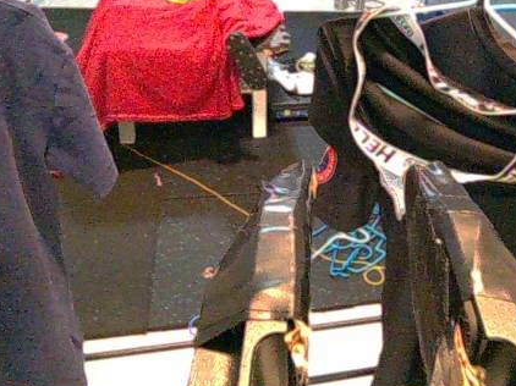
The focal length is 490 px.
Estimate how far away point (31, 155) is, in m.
0.482
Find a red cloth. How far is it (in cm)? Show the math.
Position in the image: (152, 40)
Opposite edges: (82, 46), (266, 33)
Apparent size = √((266 − 82)² + (46 − 33)²) = 184 px
Actual size ≈ 49.9 cm
Distance = focal length × actual size ÷ apparent size = 490 × 49.9 ÷ 184 = 132.9 cm
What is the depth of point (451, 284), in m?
0.071
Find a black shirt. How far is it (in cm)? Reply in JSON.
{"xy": [5, 110], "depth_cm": 44.5}
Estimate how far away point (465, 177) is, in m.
0.429
